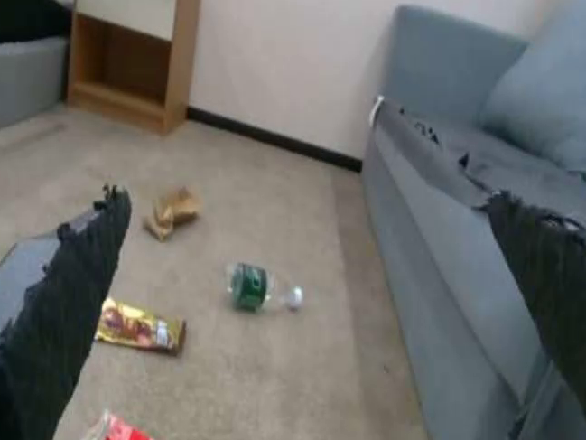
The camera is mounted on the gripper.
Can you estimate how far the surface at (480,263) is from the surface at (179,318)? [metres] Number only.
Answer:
0.52
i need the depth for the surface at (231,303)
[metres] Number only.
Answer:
0.90
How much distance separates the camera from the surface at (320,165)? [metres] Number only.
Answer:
1.92
